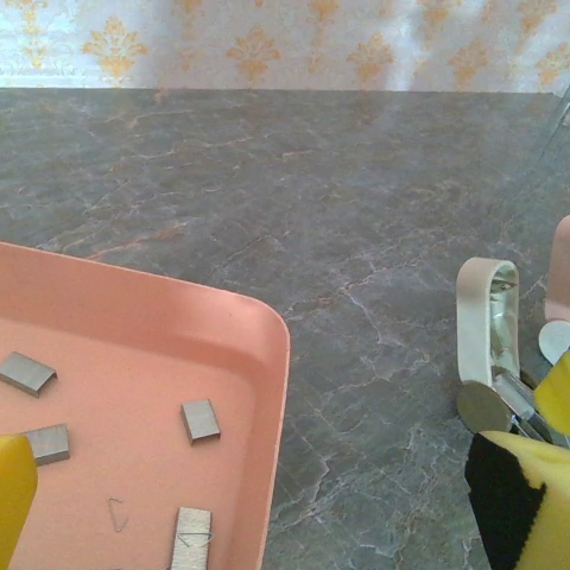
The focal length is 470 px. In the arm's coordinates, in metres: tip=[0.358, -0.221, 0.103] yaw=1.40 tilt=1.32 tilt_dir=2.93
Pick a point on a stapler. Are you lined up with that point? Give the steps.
Stapler: at (487, 344)
Going straight down, the gripper lands: below the picture
Gap right in the picture ≈ 0.109 m
Gap up in the picture ≈ 0.086 m
Picture right, in the arm's axes = (cos(yaw), sin(yaw)) = (cos(1.40), sin(1.40)) = (0.170, 0.985)
Picture up, in the arm's axes = (-sin(yaw), cos(yaw)) = (-0.985, 0.170)
Move = gap right * picture right + gap up * picture up = 0.109 * (0.170, 0.985) + 0.086 * (-0.985, 0.170) = (-0.066, 0.122) m
New position = tip + move = (0.358, -0.221) + (-0.066, 0.122) = (0.292, -0.099) m
Distance to move = sqrt((-0.066)^2 + 0.122^2) = 0.139 m
Lined up (within 0.02 m)? 0.139 >= 0.02, so no
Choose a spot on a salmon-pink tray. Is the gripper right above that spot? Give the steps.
Salmon-pink tray: at (273, 344)
Going straight down, the gripper lands: below the picture
Gap right in the picture ≈ 0.019 m
Gap up in the picture ≈ 0.082 m
Picture right, in the arm's axes = (cos(yaw), sin(yaw)) = (cos(1.40), sin(1.40)) = (0.170, 0.985)
Picture up, in the arm's axes = (-sin(yaw), cos(yaw)) = (-0.985, 0.170)
Move = gap right * picture right + gap up * picture up = 0.019 * (0.170, 0.985) + 0.082 * (-0.985, 0.170) = (-0.078, 0.033) m
New position = tip + move = (0.358, -0.221) + (-0.078, 0.033) = (0.280, -0.188) m
Distance to move = sqrt((-0.078)^2 + 0.033^2) = 0.085 m
Lined up (within 0.02 m)? 0.085 >= 0.02, so no
